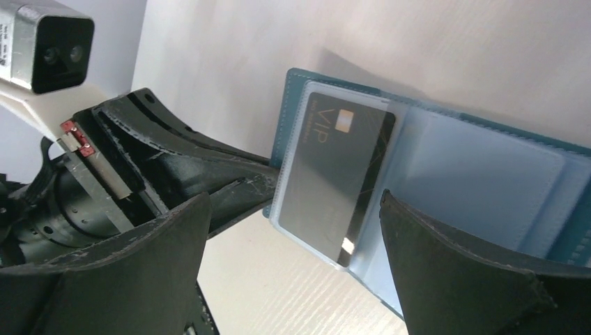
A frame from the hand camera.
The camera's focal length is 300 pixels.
### Camera view: the black credit card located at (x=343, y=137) left or right of the gripper?
Right.

### Determine the axial distance between the fingertips and the black credit card. In centimetres, please. Round it.
Around 3 centimeters.

